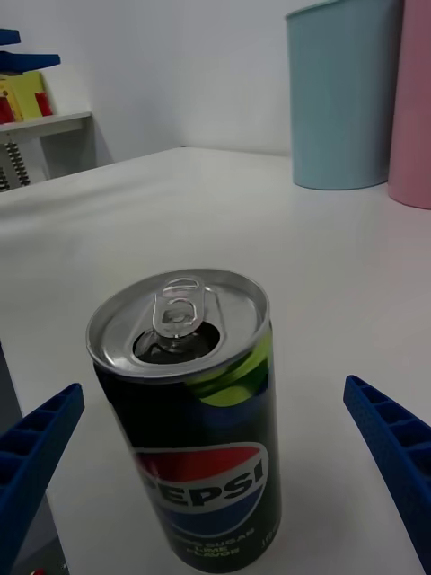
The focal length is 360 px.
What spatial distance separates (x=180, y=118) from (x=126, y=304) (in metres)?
1.032

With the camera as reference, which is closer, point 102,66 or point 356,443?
point 356,443

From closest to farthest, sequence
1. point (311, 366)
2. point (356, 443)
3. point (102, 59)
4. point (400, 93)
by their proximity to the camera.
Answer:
point (356, 443) < point (311, 366) < point (400, 93) < point (102, 59)

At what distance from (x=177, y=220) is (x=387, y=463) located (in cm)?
41.9

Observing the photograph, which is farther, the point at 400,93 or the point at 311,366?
the point at 400,93

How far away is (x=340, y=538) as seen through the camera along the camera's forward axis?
135 mm

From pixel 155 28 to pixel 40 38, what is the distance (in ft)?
3.661

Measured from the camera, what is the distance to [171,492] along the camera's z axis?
0.343ft

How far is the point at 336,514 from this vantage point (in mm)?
143

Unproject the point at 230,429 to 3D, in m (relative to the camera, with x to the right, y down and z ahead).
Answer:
(0.005, 0.037, 0.093)

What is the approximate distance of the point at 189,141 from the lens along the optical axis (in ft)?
3.344

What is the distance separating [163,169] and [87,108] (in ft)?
3.320

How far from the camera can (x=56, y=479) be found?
0.568ft

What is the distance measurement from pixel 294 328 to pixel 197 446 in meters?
0.170

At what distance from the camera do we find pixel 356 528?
137 millimetres

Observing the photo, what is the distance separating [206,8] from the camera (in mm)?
771

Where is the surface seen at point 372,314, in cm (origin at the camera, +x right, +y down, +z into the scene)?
(11.5, 1.8, 25.2)

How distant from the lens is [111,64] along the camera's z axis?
1.214 m

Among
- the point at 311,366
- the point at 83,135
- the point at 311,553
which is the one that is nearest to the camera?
the point at 311,553

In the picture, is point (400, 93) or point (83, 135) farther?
point (83, 135)

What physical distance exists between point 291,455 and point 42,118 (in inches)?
68.82

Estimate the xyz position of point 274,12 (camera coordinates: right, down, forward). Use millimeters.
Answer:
(115, -514, 644)

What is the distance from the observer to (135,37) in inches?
40.93
